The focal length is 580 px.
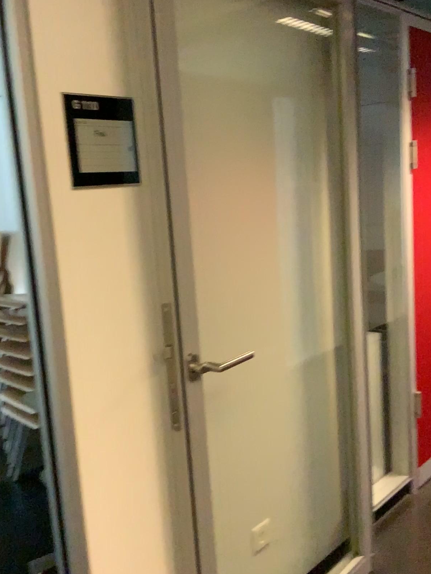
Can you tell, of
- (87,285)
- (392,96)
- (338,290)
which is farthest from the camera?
(392,96)

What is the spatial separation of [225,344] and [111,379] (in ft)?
1.41

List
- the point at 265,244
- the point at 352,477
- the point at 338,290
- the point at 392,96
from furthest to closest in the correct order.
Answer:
the point at 392,96 → the point at 352,477 → the point at 338,290 → the point at 265,244

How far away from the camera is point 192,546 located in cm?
149

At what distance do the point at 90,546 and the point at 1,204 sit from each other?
1.93 meters

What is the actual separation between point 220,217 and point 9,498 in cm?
203

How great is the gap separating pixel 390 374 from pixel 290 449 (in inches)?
34.8

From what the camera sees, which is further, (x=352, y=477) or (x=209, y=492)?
(x=352, y=477)

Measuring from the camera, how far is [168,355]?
4.57 ft

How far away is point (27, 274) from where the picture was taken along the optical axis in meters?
1.30

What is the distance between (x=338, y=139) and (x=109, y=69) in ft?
2.92

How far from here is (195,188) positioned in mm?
1625

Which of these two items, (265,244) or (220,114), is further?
(265,244)

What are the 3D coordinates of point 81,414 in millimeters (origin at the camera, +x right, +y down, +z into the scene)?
(-323, 310, 1398)

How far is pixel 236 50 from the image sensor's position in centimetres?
171

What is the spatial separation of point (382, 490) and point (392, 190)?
1.36 meters

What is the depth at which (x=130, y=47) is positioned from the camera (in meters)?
1.31

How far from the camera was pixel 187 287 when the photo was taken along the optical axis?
150 centimetres

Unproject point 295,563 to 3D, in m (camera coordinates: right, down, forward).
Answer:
(0.29, 1.01, 2.14)

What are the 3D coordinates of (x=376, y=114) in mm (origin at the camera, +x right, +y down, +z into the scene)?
(702, -749, 2506)

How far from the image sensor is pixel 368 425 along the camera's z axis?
104 inches

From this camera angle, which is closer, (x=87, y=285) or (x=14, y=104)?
(x=14, y=104)

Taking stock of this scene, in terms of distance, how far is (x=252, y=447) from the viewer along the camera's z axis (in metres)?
1.90
